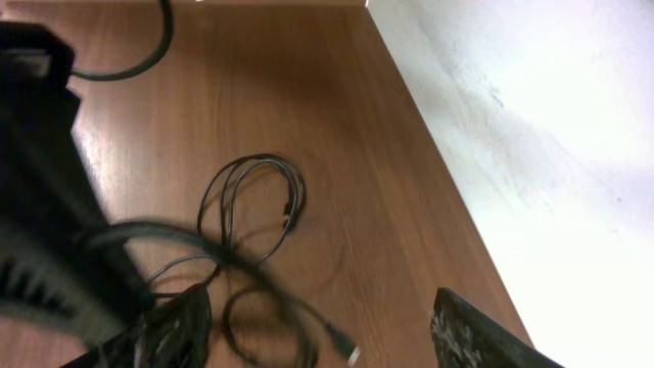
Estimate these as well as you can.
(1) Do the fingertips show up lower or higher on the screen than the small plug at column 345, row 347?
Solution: In the camera image, the fingertips appear higher than the small plug at column 345, row 347.
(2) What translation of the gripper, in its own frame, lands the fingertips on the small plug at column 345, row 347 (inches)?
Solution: 1.1 in to the right, 12.4 in down and 9.6 in forward in the gripper frame.
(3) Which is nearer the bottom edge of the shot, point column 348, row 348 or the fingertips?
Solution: Point column 348, row 348 is closer to the bottom edge than the fingertips.
